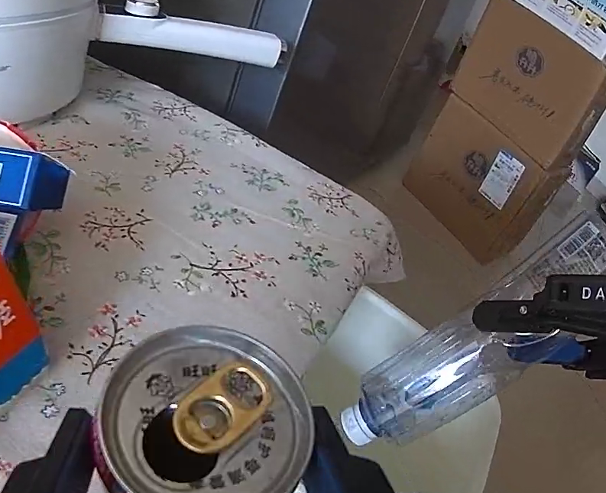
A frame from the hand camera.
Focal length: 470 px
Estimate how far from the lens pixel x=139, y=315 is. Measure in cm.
The camera is 28.1 cm from pixel x=139, y=315.

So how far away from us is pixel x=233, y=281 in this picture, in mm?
335 mm from the camera.

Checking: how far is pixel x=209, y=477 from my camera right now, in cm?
That's 8.6 cm.

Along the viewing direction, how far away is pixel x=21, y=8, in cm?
About 29.6 cm.

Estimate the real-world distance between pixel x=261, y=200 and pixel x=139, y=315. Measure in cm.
approx 17.9 cm

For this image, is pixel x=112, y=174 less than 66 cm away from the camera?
yes

